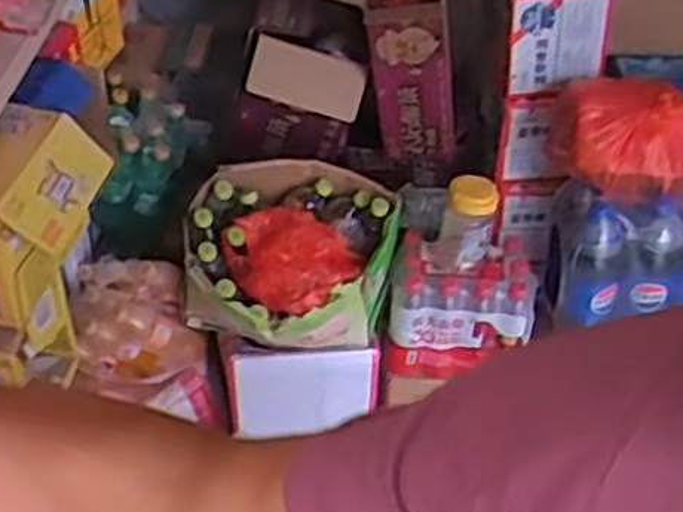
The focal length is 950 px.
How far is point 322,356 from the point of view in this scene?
1.728 meters

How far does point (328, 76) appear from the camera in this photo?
1.806 metres

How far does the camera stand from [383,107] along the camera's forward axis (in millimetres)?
1867

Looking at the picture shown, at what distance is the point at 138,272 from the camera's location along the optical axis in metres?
1.685

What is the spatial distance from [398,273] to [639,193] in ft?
1.480

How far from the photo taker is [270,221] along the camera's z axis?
1.680 metres

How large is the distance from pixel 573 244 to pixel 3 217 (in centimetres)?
96.5

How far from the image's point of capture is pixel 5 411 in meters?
0.450

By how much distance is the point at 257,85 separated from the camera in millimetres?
1760

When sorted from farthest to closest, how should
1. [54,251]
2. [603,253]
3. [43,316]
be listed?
[603,253]
[43,316]
[54,251]

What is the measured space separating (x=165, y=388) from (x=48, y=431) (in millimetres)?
1344

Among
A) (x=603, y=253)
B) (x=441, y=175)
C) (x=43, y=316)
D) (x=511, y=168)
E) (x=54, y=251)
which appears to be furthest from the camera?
(x=441, y=175)

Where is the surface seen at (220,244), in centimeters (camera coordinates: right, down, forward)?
(-20.9, -2.0, 162.8)

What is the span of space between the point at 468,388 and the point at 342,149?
1.648 metres

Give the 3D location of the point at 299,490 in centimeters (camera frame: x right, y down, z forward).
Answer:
(-1.8, 10.0, 40.1)

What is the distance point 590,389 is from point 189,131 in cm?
169.7

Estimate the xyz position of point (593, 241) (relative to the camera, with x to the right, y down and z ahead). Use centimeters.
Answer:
(44.2, -2.6, 167.2)

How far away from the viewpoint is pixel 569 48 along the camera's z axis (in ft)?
5.848

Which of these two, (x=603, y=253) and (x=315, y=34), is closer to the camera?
(x=603, y=253)

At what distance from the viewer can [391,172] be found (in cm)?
202.8

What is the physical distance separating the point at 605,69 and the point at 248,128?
70.9 centimetres

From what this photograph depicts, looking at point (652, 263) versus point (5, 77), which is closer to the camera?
point (5, 77)

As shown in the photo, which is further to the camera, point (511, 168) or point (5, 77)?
point (511, 168)
